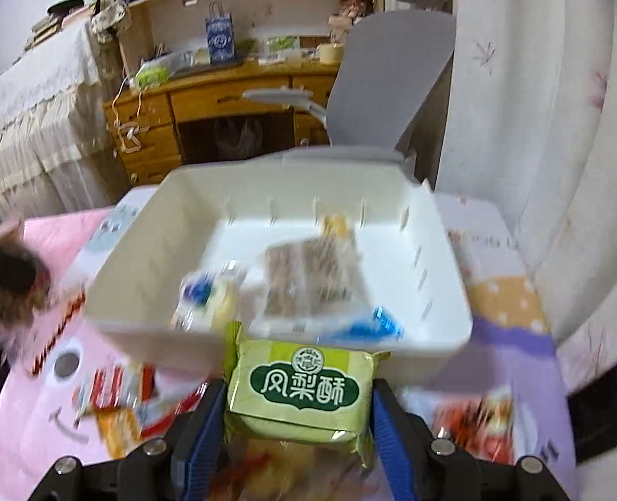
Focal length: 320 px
<question>Tell me the distance from the camera to the green pineapple cake packet at column 302, row 392. (Unit: cm)</question>
<answer>10.1</answer>
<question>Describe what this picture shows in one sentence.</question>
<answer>A gripper holds a green snack packet with Chinese writing in front of a white bin containing a few packaged items, on a colourful cloth with more packets around it and a grey chair and wooden desk behind.</answer>
<question>Depth-wise, which is further back, the surface at column 432, row 95 or the surface at column 525, row 395?</question>
<answer>surface at column 432, row 95</answer>
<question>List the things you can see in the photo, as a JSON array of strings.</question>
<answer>["green snack packet", "gripper", "white bin", "packaged items in the bin", "red and orange packets", "colourful cloth", "grey chair", "wooden desk with drawers", "blue bag", "white cable", "pale curtain", "white lacy cover"]</answer>
